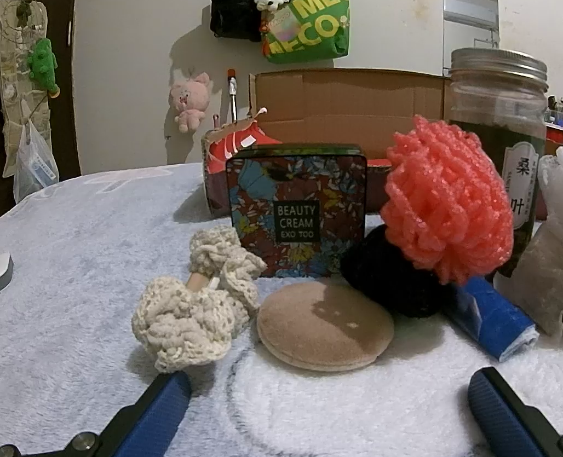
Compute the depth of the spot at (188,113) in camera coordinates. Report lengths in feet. 4.3 ft
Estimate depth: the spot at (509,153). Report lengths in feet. 0.4 ft
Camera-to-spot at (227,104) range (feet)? 4.6 ft
